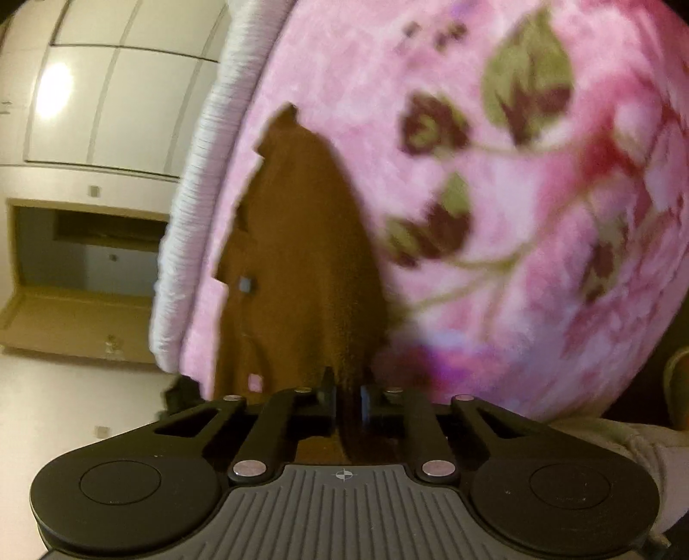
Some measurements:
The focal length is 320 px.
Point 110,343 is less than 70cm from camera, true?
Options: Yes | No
No
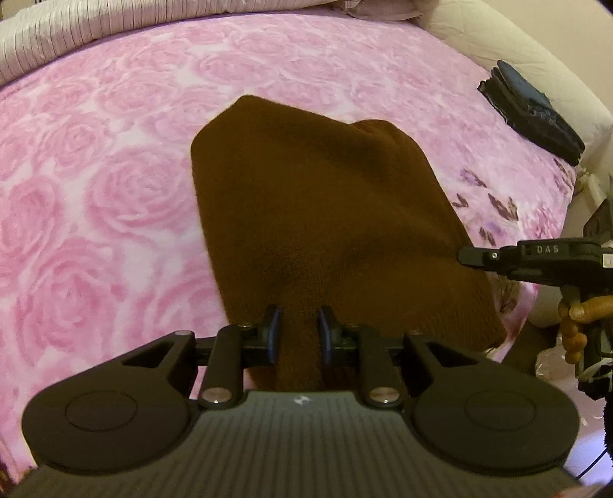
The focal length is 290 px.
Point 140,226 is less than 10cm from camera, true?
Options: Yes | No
No
